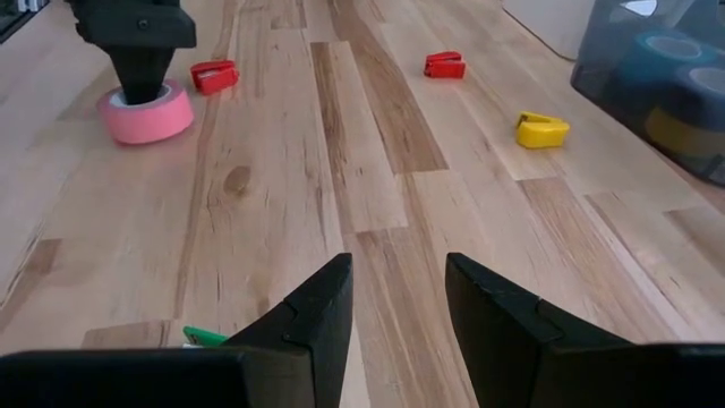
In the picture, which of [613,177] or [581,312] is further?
[613,177]

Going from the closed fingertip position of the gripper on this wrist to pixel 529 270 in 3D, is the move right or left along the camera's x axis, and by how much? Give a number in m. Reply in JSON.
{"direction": "right", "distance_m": 0.083}

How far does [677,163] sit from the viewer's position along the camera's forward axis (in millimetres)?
295

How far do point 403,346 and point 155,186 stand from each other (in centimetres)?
19.6

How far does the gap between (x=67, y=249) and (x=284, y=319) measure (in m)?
0.217

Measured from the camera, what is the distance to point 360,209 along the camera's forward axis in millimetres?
245

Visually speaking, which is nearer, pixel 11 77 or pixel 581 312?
pixel 581 312

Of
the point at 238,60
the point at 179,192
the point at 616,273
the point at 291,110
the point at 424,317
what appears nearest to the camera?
the point at 424,317

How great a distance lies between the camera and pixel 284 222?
233mm

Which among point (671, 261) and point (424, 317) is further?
point (671, 261)

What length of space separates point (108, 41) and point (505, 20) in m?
0.462

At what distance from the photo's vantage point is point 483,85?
0.366 metres

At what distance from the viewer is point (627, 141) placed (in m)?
0.313

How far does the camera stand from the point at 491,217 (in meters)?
0.245

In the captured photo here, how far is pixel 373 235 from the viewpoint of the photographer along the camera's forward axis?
0.755 ft

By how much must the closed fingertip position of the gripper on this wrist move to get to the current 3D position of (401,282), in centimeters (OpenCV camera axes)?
(0.6, 2.6, 9.9)

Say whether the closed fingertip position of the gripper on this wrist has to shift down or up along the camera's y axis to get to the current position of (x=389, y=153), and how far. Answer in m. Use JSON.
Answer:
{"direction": "up", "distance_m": 0.058}

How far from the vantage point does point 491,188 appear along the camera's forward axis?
0.264m

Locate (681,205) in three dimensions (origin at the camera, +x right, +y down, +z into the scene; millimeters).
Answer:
(222, 1, 261)

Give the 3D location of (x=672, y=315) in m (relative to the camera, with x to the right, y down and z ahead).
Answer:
(0.166, 0.061, 0.201)

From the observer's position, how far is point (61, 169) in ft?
0.843

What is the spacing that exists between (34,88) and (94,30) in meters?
0.190

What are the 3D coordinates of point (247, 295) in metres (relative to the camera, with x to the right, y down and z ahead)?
(-0.067, 0.049, 0.198)

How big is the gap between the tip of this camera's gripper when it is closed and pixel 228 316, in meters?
0.122

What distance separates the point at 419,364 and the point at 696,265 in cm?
18.8

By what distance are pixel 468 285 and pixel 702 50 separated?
0.375m

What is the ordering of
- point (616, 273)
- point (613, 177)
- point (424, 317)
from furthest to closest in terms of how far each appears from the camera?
point (613, 177) > point (616, 273) > point (424, 317)
